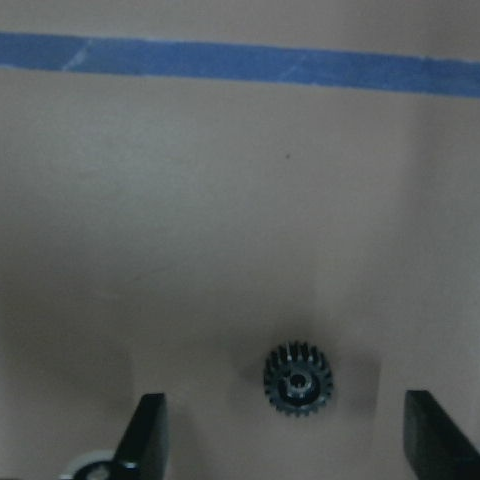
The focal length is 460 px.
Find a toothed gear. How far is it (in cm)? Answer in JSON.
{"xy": [297, 379], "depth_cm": 14.9}
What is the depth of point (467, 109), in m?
0.14
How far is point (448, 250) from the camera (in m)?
0.15
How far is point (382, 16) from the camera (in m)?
0.13
